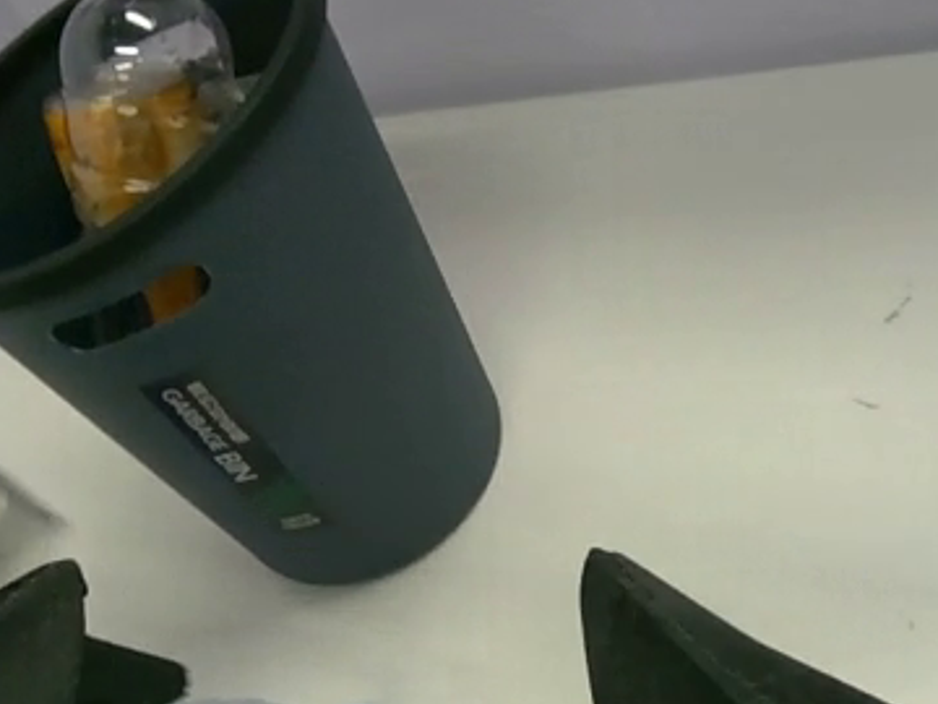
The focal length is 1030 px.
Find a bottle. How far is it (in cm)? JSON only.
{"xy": [149, 89], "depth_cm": 36.3}
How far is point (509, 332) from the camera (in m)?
0.575
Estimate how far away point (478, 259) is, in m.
0.623
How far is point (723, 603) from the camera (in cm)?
43.0
